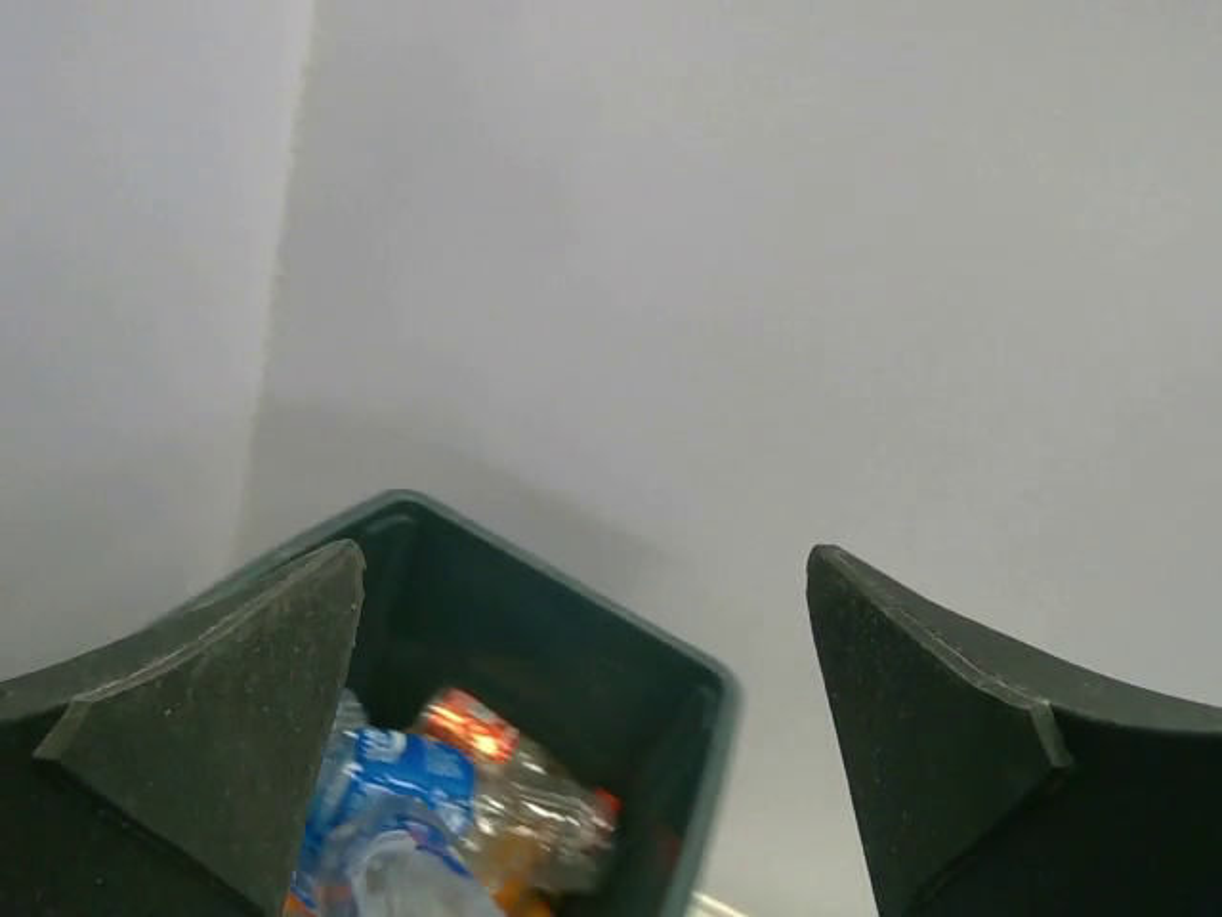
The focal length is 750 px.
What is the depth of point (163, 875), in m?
0.084
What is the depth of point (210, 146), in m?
0.441
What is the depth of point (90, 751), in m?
0.073
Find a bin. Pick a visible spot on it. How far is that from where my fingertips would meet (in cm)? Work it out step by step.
Where the fingertips would meet: at (583, 562), depth ~ 14.9 cm
Bin: at (634, 707), depth ~ 50.7 cm
Forward = object depth - fingertip depth = 50.7 - 14.9 = 35.8 cm
Right of the fingertips ~ 1.9 cm
Down from the fingertips ~ 14.4 cm
Straight-line distance = sqrt(forward**2 + right**2 + down**2) = sqrt(35.8**2 + 1.9**2 + 14.4**2) = 38.6 cm
